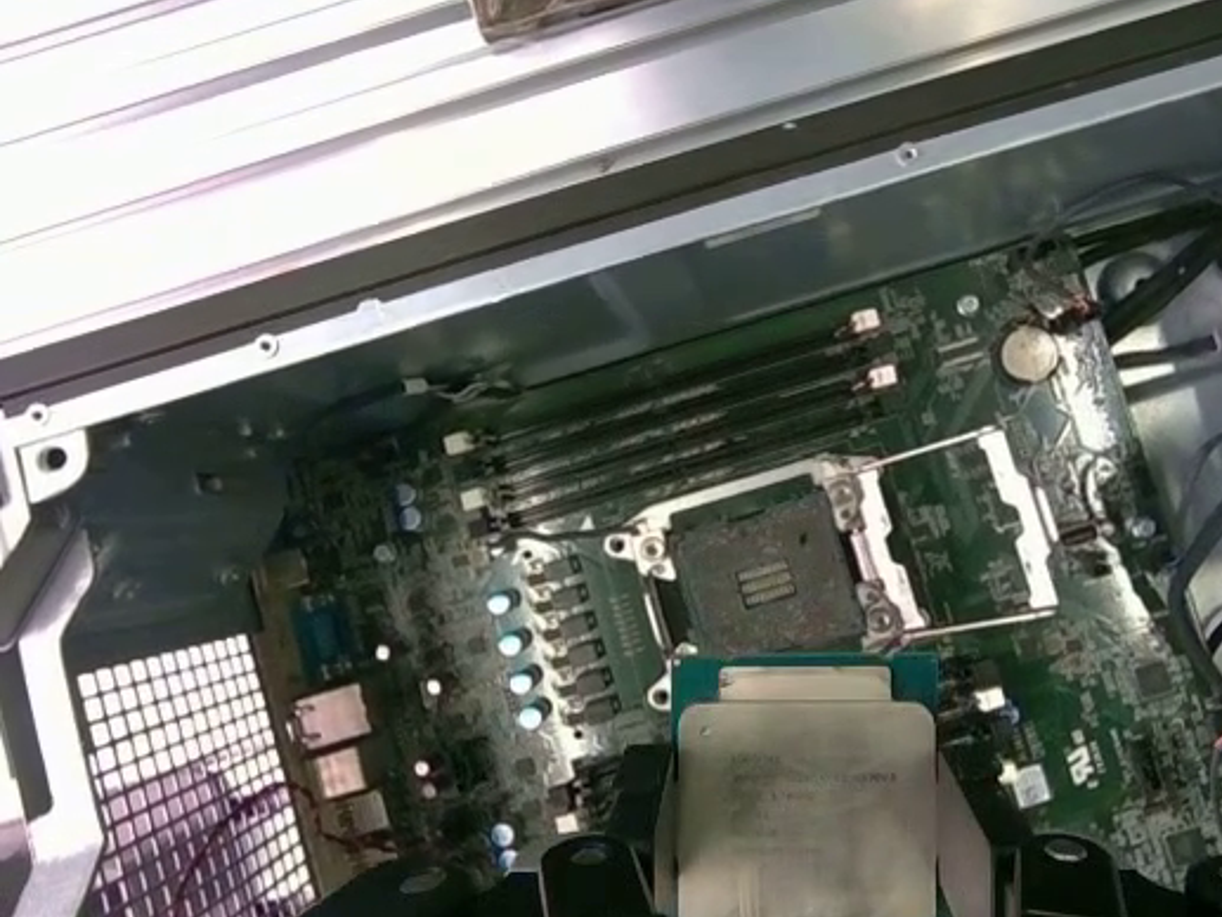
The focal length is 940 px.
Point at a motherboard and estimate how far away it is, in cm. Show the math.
Location: (885, 471)
Edge pixels: (295, 773), (1167, 548)
Size in the image = sqrt((1167 - 295)^2 + (773 - 548)^2) = 901 px
Physical size ≈ 30.7 cm
Depth = focal length * physical size / size in the image = 940 * 30.7 / 901 = 32.0 cm
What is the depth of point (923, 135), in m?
0.193
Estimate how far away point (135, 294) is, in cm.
36.8
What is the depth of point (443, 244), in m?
0.194
